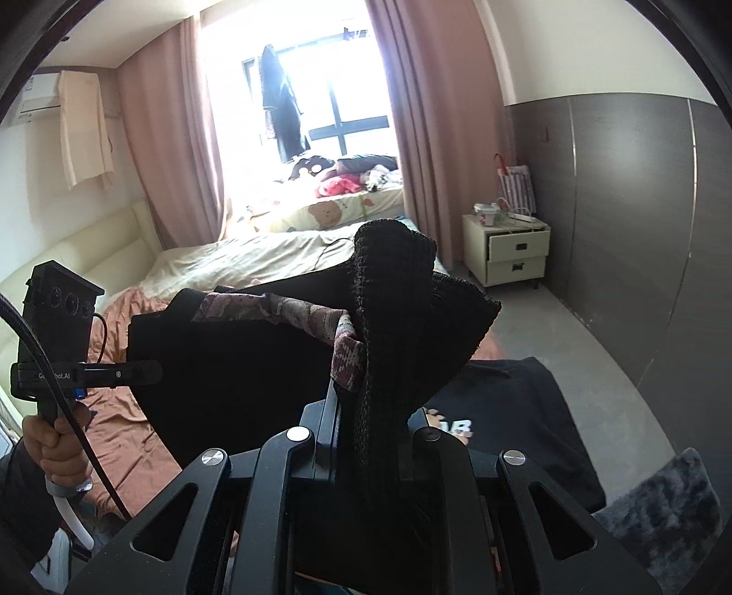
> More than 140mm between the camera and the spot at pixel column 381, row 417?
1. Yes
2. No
2
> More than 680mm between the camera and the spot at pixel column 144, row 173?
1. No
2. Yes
2
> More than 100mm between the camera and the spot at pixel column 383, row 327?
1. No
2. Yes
1
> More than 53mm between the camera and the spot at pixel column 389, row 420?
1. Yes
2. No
1
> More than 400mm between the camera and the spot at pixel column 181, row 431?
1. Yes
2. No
2
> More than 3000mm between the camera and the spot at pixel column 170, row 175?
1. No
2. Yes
1
